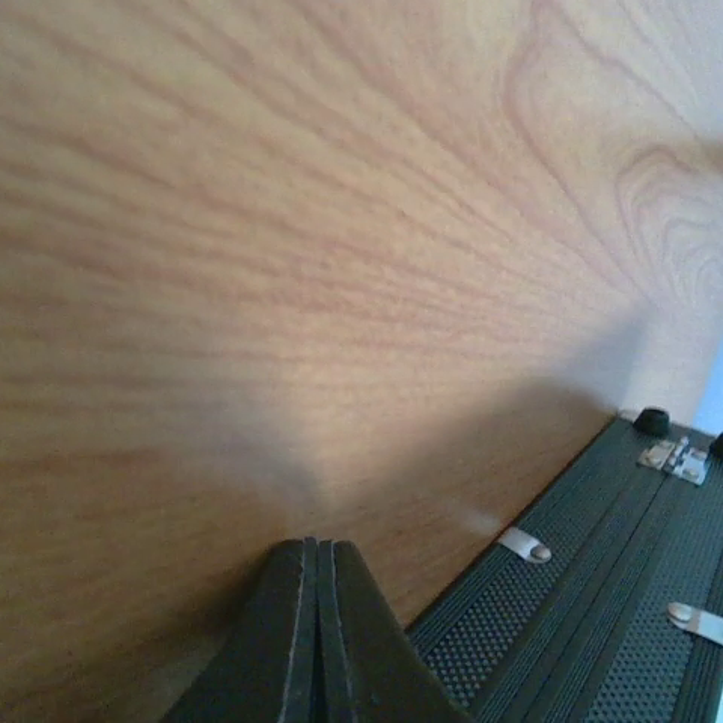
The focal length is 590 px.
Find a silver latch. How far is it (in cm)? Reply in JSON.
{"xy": [524, 546], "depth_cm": 18.9}
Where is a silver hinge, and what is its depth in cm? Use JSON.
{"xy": [675, 458], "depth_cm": 24.6}
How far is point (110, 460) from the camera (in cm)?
6.4
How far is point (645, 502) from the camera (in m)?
0.217
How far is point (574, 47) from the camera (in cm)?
12.6
